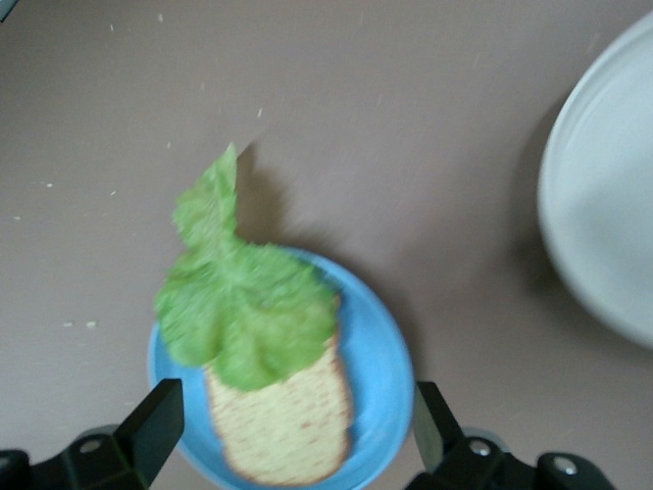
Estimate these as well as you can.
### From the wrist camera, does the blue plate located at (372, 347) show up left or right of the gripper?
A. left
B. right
B.

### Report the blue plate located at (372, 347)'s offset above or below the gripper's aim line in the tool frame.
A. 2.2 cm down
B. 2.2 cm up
A.

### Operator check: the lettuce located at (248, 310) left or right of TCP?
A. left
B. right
A.

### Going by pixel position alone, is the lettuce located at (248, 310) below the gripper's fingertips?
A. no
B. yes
A.

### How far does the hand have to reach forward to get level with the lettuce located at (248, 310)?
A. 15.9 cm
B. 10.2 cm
B.

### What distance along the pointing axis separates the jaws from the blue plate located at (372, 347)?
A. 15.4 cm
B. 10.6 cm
B.

